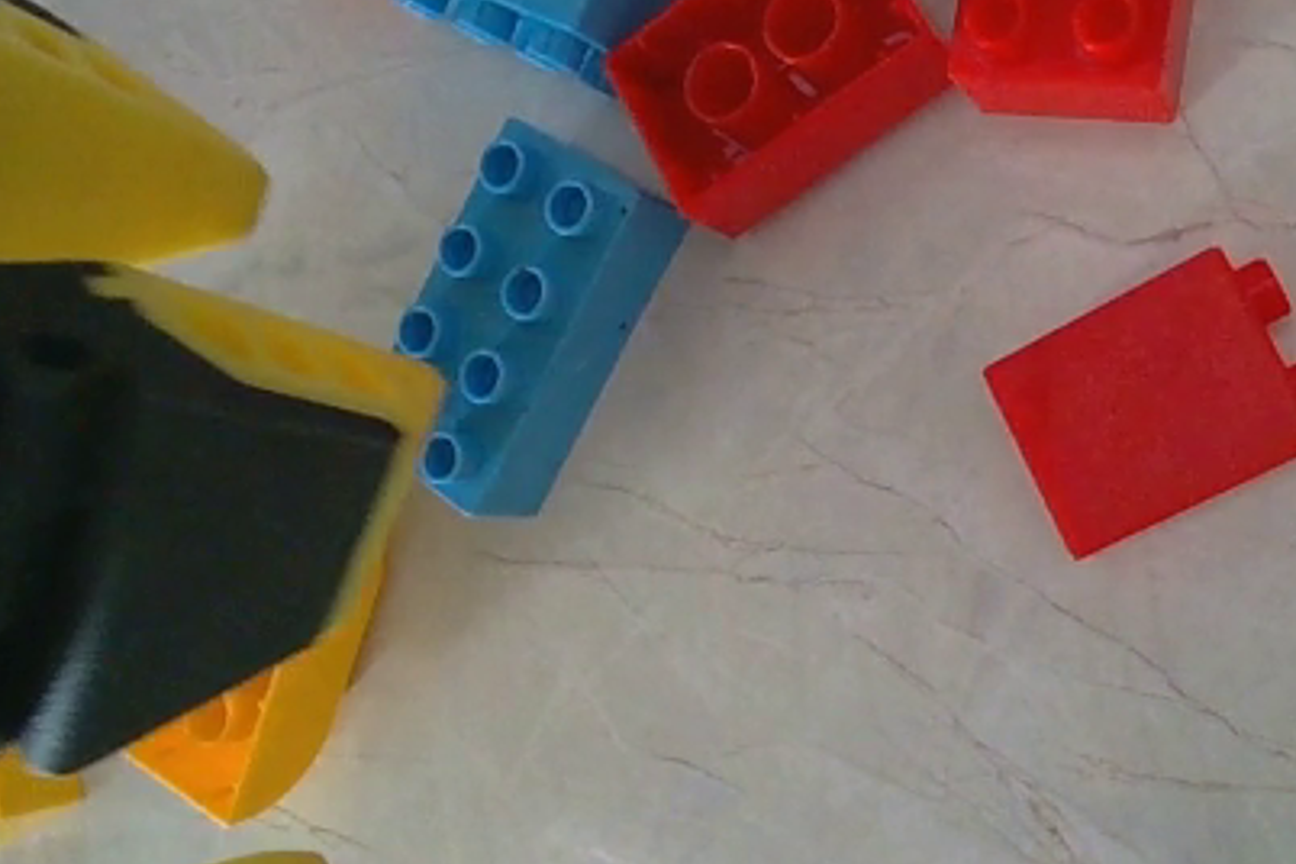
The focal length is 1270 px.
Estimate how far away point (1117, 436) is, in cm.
18.0
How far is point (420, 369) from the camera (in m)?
0.184
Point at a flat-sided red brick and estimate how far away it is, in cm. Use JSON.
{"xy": [1158, 394], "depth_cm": 17.8}
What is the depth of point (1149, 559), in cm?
19.2
